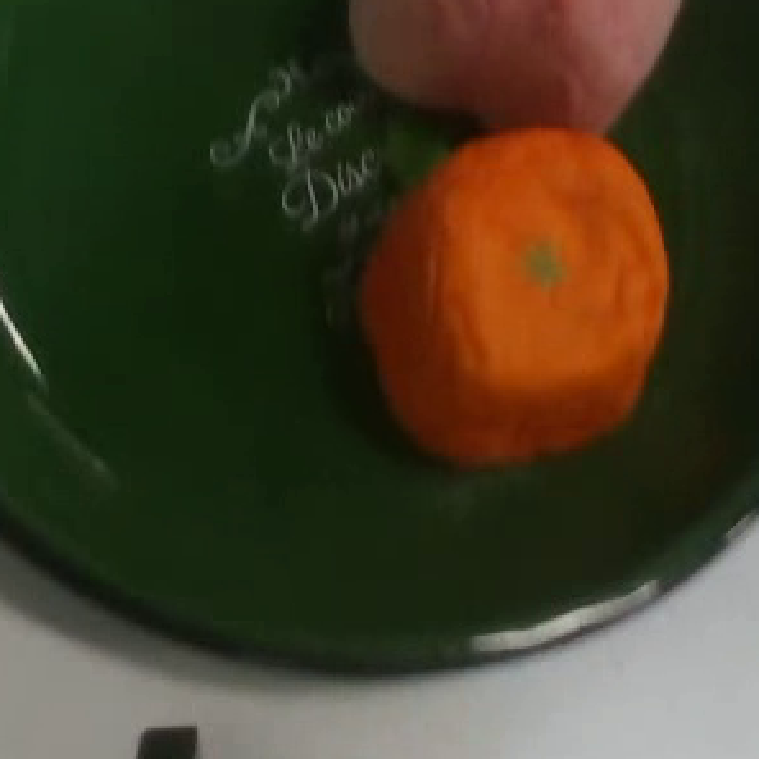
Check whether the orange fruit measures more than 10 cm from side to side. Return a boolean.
false
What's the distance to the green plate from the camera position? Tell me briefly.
Looks like 34.3 cm.
